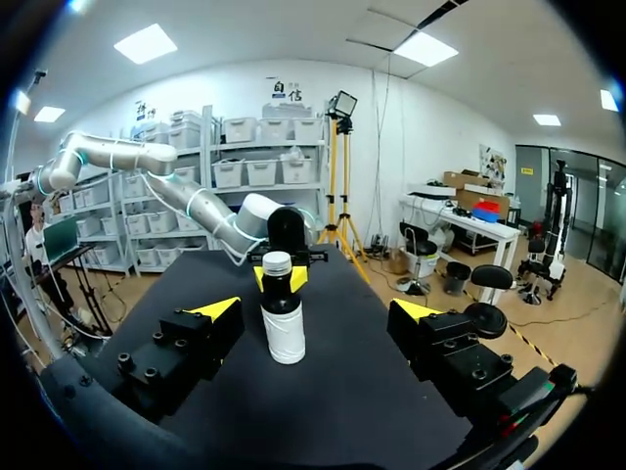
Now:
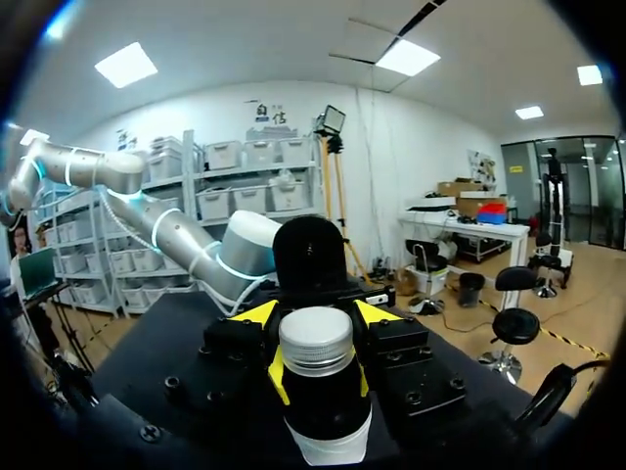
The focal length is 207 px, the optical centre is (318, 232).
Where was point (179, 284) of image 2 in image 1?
[190, 245]
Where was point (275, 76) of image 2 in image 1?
[293, 56]
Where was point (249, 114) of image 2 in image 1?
[266, 90]
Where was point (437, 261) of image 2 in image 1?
[427, 247]
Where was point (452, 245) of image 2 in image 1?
[450, 233]
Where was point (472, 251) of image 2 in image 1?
[469, 242]
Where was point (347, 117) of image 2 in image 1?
[360, 101]
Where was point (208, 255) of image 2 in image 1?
[228, 222]
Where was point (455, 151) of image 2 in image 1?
[466, 143]
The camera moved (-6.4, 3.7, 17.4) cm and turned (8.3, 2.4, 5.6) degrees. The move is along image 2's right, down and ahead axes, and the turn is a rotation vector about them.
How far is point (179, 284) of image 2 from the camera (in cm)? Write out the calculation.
Match in image 1: (190, 245)
Lens distortion: too large to triangulate
Depth by eye ≈ 159.3 cm
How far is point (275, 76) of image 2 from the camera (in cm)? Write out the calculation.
Match in image 1: (293, 56)
Lens distortion: too large to triangulate
Depth by eye ≈ 190.4 cm
